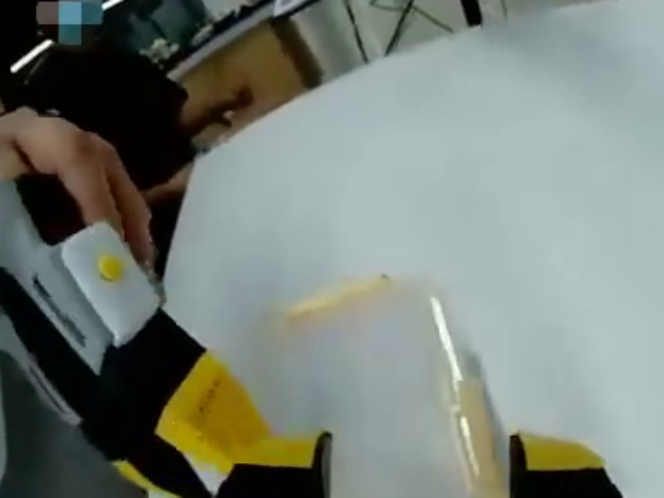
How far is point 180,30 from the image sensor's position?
3.886 m

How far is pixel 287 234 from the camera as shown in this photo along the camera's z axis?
0.335 metres

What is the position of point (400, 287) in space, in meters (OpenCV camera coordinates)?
(0.046, 0.026, 0.244)

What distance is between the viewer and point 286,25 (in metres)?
1.619

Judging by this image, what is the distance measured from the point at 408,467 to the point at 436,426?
0.029m

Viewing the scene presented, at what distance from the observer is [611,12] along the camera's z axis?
1.089 feet

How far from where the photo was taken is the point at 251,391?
25.8cm

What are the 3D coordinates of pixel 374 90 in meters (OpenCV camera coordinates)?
(0.045, -0.196, 0.423)

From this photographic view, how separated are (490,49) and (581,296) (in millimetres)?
345

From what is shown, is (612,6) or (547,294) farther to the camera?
(612,6)

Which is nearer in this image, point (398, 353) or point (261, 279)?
point (398, 353)

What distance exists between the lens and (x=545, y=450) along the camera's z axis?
0.250 ft

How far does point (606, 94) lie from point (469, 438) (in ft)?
1.060

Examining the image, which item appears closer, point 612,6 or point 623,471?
point 623,471

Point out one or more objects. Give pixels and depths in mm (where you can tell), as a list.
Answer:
- container [381, 443]: 190 mm
- person [121, 97]
- yellow latch [334, 298]: 267 mm

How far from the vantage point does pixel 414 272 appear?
0.245 meters

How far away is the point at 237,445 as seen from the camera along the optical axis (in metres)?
0.092

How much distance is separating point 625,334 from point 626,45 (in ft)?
1.207
